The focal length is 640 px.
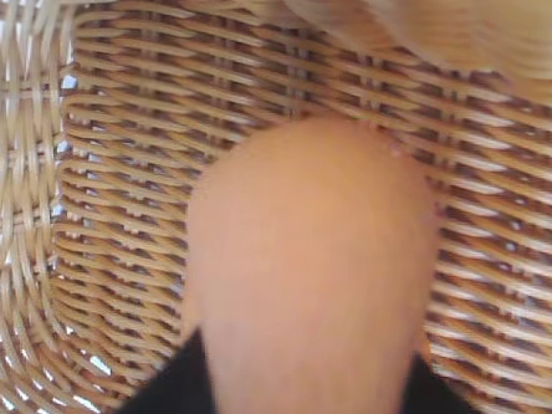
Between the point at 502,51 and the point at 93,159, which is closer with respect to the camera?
the point at 502,51

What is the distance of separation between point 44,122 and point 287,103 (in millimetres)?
78

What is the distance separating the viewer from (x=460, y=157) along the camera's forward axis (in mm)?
147

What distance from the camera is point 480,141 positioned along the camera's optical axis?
144 mm

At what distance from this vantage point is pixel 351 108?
0.156 meters

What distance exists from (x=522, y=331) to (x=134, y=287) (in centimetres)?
11.1

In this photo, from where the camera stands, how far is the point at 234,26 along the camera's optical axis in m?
0.165

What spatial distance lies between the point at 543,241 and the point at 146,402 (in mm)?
98

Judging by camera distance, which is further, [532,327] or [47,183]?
[47,183]

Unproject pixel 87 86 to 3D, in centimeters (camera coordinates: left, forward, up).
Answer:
(5.5, 18.8, 3.6)

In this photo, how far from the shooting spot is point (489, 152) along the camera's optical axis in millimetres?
144

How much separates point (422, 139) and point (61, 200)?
11.4 centimetres

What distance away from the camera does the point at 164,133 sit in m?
0.181

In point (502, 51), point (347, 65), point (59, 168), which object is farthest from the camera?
point (59, 168)

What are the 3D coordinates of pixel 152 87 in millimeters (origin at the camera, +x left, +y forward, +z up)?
(35, 179, 34)

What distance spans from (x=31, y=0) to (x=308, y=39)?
0.079 metres

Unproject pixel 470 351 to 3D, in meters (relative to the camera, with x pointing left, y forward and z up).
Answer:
(-0.029, 0.095, -0.021)

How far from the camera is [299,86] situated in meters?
0.160

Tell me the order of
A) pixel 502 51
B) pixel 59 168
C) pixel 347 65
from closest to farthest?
1. pixel 502 51
2. pixel 347 65
3. pixel 59 168

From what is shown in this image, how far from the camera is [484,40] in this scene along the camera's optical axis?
116 millimetres

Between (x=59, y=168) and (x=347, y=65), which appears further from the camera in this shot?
(x=59, y=168)

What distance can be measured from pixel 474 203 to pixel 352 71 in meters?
0.043

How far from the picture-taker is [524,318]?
14.9 cm
